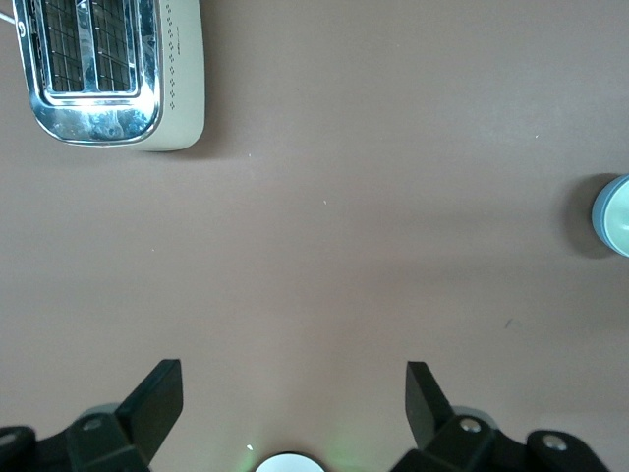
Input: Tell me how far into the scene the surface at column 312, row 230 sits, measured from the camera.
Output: 0.621 metres.
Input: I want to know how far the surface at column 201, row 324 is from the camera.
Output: 0.657 metres.
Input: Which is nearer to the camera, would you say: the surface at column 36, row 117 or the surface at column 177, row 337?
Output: The surface at column 36, row 117.
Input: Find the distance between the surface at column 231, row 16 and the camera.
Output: 0.561 metres.
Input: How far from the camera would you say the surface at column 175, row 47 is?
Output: 0.441 metres.
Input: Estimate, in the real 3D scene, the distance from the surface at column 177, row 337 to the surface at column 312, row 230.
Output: 0.303 metres.
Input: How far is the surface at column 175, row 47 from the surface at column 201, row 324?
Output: 0.429 metres.
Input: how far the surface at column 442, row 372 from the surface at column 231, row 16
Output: 0.670 metres.
